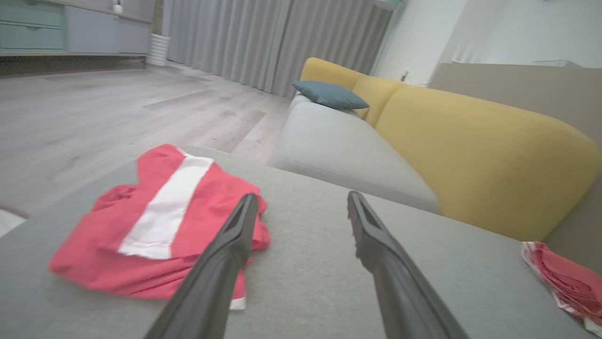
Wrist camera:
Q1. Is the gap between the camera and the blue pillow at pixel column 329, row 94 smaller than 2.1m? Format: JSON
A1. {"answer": true}

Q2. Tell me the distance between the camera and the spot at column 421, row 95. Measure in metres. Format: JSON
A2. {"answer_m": 1.21}

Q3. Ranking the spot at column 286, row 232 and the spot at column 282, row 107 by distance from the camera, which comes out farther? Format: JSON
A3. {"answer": "spot at column 282, row 107"}

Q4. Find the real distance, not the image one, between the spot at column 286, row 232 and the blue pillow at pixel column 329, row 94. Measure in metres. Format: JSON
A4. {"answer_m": 1.57}

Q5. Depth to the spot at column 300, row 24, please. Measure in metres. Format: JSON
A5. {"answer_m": 3.27}

